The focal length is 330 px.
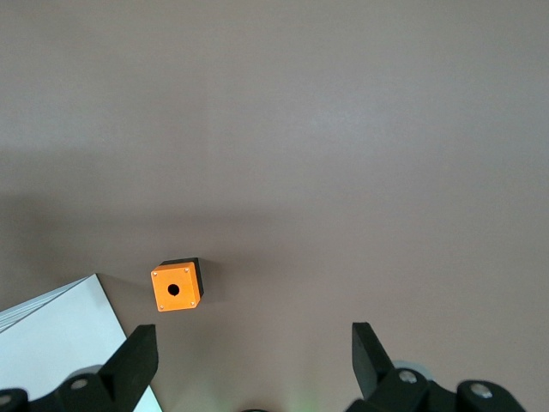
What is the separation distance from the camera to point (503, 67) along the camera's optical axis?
1.913 ft

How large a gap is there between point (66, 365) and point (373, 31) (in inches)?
29.17

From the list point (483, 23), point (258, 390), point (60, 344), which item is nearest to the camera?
point (60, 344)

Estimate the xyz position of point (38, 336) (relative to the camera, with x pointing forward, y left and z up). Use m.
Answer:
(0.473, 0.343, -0.185)

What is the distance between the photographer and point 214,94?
23.81 inches

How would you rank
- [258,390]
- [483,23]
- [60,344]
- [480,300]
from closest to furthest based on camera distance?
[60,344]
[483,23]
[480,300]
[258,390]

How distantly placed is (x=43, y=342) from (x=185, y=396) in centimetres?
33.6

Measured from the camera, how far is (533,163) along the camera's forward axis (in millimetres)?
605

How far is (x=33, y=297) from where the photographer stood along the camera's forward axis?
670mm

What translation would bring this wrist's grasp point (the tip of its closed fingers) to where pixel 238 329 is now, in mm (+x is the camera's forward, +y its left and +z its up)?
(508, 68, -187)

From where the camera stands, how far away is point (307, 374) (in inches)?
26.86

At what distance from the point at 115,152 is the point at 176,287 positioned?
0.914ft

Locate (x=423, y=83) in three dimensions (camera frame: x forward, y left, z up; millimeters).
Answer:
(591, -263, 222)

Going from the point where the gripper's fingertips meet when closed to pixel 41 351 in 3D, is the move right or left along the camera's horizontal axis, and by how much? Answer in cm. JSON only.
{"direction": "left", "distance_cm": 32.3}

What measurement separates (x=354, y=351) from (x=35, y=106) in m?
0.722

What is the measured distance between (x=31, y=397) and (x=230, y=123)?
501 millimetres

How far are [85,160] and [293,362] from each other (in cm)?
57.4

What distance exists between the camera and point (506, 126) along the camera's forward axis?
23.52 inches

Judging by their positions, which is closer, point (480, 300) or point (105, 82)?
point (105, 82)

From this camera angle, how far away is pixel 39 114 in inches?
24.30

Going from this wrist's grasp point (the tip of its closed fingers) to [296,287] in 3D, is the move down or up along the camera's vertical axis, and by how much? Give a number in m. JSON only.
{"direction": "down", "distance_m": 0.097}

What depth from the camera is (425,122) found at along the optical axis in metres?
0.601

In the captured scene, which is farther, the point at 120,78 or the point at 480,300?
the point at 480,300

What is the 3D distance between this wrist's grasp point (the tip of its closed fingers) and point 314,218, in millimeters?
478

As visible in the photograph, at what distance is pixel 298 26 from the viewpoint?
58.3 cm

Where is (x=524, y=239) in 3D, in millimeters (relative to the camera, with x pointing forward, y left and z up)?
(627, -473, -62)
